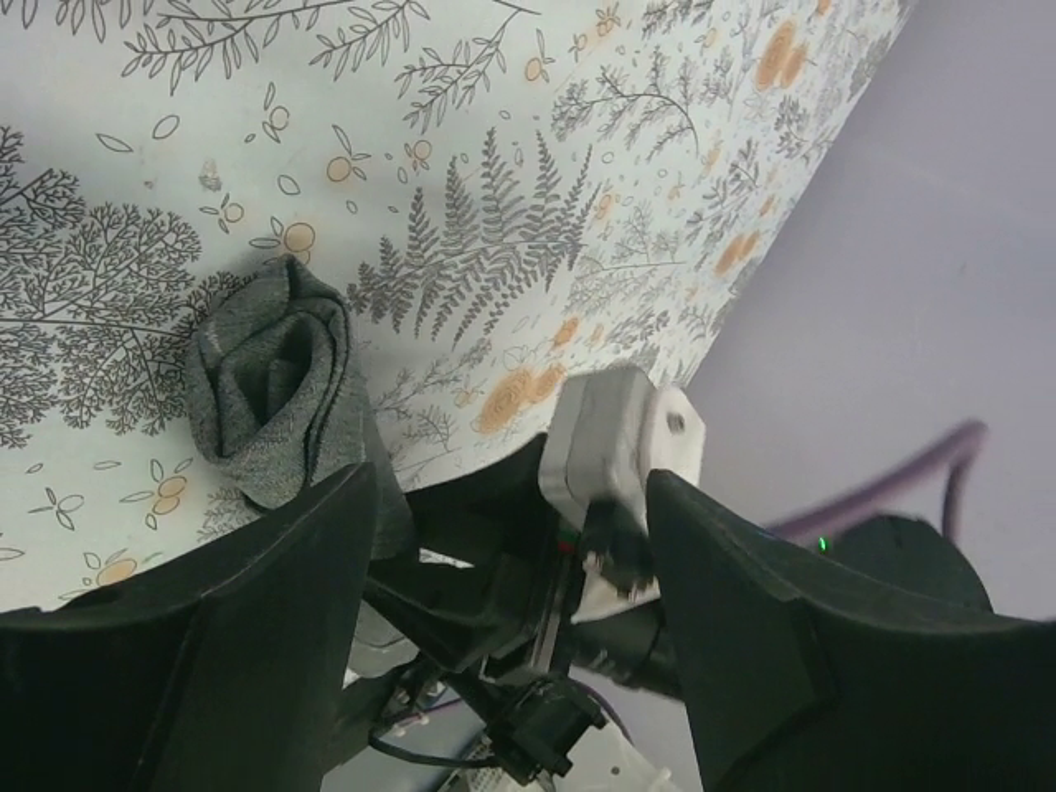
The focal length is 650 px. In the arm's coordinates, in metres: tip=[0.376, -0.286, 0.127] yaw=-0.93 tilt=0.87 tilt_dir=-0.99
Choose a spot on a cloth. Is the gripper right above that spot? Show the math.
Cloth: at (281, 413)
Going straight down, the gripper lands at: (237, 278)
Gap right in the picture ≈ -0.014 m, ignoring height (the point only appears right of the landing spot because of the viewpoint)
Gap up in the picture ≈ -0.030 m
Picture right, in the arm's axes = (cos(yaw), sin(yaw)) = (cos(-0.93), sin(-0.93)) = (0.598, -0.802)
Picture up, in the arm's axes = (-sin(yaw), cos(yaw)) = (0.802, 0.598)
Move = gap right × picture right + gap up × picture up = -0.014 × (0.598, -0.802) + (-0.030) × (0.802, 0.598) = (-0.032, -0.007) m
New position = tip + move = (0.376, -0.286) + (-0.032, -0.007) = (0.344, -0.293) m
Length of the move = √((-0.032)² + (-0.007)²) = 0.033 m
Lined up (within 0.02 m)? 0.033 ≥ 0.02, so no
